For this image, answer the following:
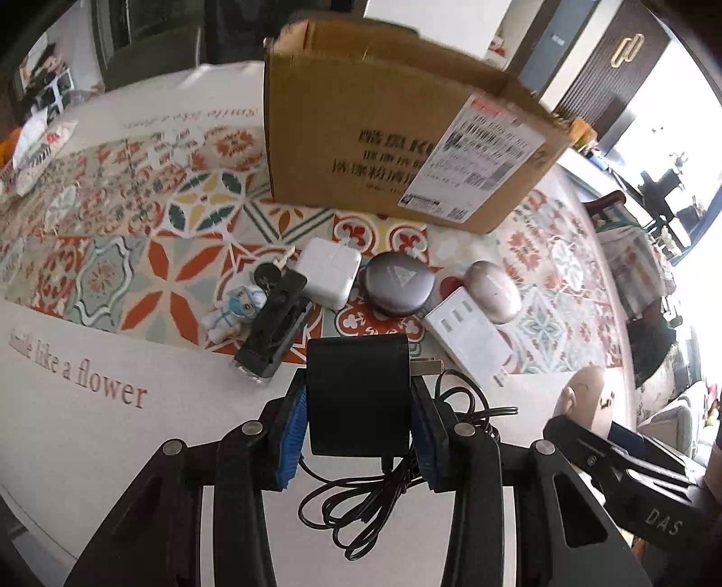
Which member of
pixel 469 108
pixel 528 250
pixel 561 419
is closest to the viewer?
pixel 561 419

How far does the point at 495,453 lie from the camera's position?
0.203ft

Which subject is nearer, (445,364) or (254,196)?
(445,364)

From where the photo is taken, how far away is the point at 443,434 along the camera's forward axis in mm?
74

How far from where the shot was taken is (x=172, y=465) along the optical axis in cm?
5.5

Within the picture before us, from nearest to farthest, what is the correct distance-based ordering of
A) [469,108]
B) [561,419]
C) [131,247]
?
1. [561,419]
2. [469,108]
3. [131,247]

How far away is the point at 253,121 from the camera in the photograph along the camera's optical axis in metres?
0.29

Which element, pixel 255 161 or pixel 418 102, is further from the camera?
pixel 255 161

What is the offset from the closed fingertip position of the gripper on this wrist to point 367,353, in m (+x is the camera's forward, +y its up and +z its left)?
(-0.015, 0.015, -0.004)

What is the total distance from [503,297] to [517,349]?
0.192 feet

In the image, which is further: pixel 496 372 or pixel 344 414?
pixel 496 372

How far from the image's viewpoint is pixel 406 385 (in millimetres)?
110

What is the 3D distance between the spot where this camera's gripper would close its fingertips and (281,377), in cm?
8.2

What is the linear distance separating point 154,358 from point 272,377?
10.0cm

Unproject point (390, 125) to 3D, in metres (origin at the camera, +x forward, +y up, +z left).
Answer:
(0.164, 0.128, -0.022)

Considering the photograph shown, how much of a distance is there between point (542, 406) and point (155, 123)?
0.64m

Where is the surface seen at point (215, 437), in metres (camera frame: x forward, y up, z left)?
(0.163, -0.093, 0.101)

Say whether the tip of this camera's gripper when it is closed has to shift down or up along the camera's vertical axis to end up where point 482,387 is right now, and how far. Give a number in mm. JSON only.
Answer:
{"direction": "down", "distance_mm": 28}

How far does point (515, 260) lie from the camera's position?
27.9 centimetres

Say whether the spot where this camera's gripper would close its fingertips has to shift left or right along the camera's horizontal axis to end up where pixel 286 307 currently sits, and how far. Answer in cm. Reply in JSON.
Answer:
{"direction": "left", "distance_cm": 4.3}

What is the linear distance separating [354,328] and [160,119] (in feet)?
1.47

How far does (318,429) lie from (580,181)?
9.414ft

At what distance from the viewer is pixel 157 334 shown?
180 mm

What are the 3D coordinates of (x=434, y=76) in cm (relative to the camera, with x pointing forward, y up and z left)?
(12.3, 14.3, -4.7)

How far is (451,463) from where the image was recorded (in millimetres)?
65

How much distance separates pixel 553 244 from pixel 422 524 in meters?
0.37

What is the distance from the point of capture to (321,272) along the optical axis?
0.638 feet
